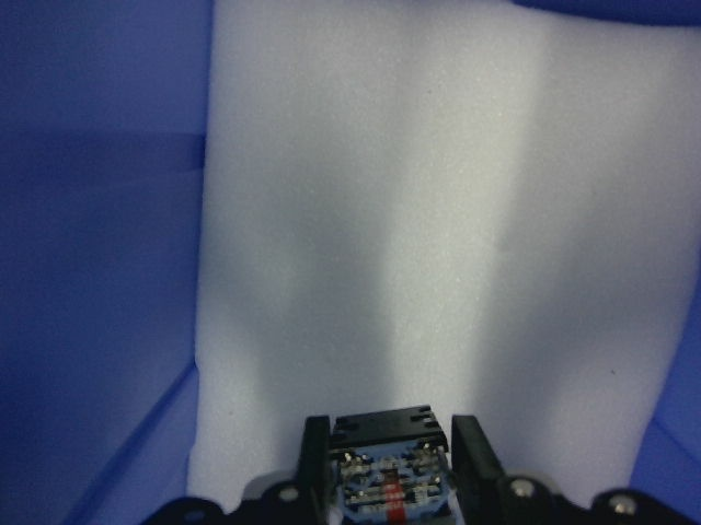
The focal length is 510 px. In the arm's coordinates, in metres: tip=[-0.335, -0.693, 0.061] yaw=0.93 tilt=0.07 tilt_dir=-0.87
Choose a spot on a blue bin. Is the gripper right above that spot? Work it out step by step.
Blue bin: pixel (99, 275)
Spot straight below the gripper: (390, 447)
Offset right in the picture ≈ -0.067 m
Offset up in the picture ≈ 0.063 m
Picture right, in the arm's axes = (cos(yaw), sin(yaw)) = (cos(0.93), sin(0.93)) = (0.598, 0.802)
Picture up, in the arm's axes = (-sin(yaw), cos(yaw)) = (-0.802, 0.598)
Move = offset right × picture right + offset up × picture up = -0.067 × (0.598, 0.802) + 0.063 × (-0.802, 0.598) = (-0.091, -0.016) m
New position = tip + move = (-0.335, -0.693) + (-0.091, -0.016) = (-0.426, -0.709) m
Length of the move = √((-0.091)² + (-0.016)²) = 0.092 m
Lined up (within 0.02 m)? 0.092 ≥ 0.02, so no
